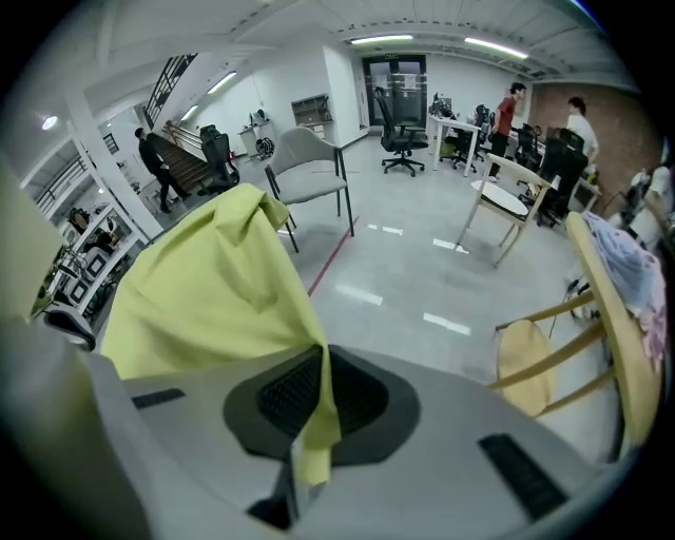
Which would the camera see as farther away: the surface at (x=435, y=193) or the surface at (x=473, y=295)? the surface at (x=435, y=193)
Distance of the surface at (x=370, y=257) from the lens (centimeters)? 107.6cm
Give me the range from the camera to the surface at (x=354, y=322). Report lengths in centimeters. 82.4cm
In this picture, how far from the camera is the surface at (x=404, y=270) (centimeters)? 96.7cm
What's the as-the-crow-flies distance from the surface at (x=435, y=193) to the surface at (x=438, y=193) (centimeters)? 4.0cm
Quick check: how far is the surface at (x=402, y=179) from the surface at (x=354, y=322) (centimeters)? 191.1cm
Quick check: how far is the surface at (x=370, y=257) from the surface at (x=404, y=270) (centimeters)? 24.3cm
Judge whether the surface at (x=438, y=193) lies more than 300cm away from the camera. no
